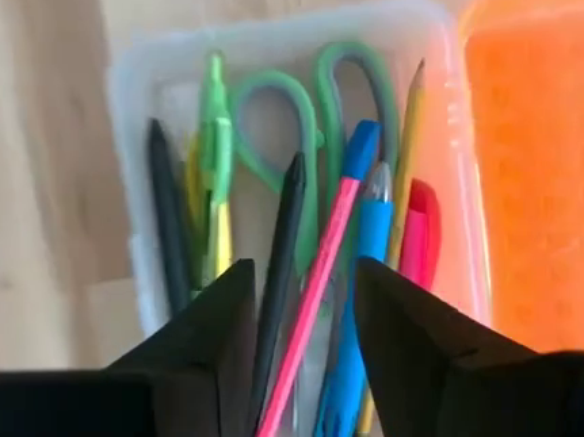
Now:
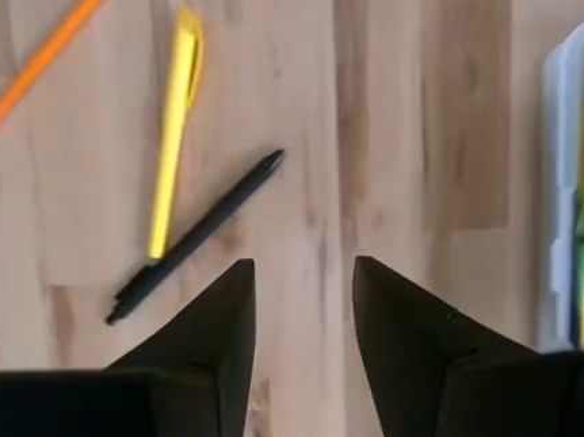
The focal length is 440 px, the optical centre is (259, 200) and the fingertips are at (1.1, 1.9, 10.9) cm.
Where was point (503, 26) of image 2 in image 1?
[98, 54]
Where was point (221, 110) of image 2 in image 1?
out of view
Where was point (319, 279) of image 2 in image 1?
out of view
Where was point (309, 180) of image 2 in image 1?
out of view
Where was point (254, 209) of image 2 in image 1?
out of view
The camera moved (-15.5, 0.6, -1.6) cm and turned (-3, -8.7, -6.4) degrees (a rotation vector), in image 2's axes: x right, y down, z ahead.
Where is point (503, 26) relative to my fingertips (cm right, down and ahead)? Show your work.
Match in image 1: (98, 54)
Lens distortion: small
With the camera's turn undone = (98, 54) rotated by (3, 8.7, 6.4) degrees = (186, 21)
Disparity in x = 186 - 503 = -317 px
Pixels from centre = 186 - 259 = -73 px
Depth = (focal length * move right - pixels from centre * move ahead) / disparity = (440 * (-15.5) - (-73) * (-1.6)) / (-317) = (-6820 - 116.8) / (-317) = -6936.8 / (-317) = 21.9 cm
Right of the camera: about 12.3 cm
Down from the camera: about -8.8 cm
From the fingertips = (right, down, depth) - fingertips = (12.3, -8.8, 21.9) - (1.1, 1.9, 10.9) = (11.2, -10.7, 11.0) cm
Between the fingers? no
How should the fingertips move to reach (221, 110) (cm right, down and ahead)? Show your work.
Match in image 1: out of view, so can't triangulate
Depth by eye: about 24.1 cm
Right of the camera = (x - centre x) * depth / focal length = (221 - 259) * 24.1 / 440 = -2.1 cm
Down from the camera = (y - centre y) * depth / focal length = (110 - 200) * 24.1 / 440 = -4.9 cm
From the fingertips = (right, down, depth) - fingertips = (-2.1, -4.9, 24.1) - (1.1, 1.9, 10.9) = (-3.2, -6.8, 13.2) cm
Between the fingers? no
